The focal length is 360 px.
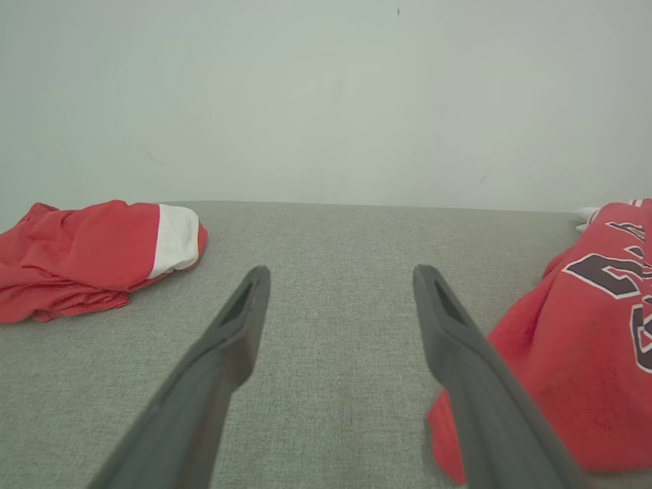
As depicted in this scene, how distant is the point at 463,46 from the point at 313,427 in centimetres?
58.9

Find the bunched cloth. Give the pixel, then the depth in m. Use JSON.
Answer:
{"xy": [79, 255], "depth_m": 0.285}

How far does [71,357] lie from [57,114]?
53.0 centimetres

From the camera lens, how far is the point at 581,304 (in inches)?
8.45

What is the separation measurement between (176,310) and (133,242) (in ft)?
0.242

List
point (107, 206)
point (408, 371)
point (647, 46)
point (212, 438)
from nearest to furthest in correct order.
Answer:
point (212, 438) < point (408, 371) < point (107, 206) < point (647, 46)

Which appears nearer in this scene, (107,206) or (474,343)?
(474,343)

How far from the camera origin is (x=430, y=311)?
0.090 m

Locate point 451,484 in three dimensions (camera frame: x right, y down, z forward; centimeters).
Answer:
(6.5, 12.4, 17.3)

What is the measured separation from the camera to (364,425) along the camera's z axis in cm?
20.0

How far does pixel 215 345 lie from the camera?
0.258ft

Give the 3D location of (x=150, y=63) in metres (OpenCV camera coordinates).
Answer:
(-0.272, -0.281, 0.569)

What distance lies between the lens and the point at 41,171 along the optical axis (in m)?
0.636

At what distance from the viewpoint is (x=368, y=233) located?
0.396 m

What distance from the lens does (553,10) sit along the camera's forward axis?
535 millimetres

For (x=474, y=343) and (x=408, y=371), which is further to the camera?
(x=408, y=371)

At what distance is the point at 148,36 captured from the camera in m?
0.555

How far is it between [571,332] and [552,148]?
53.6 centimetres

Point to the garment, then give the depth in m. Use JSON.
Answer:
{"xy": [647, 340], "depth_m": 0.214}
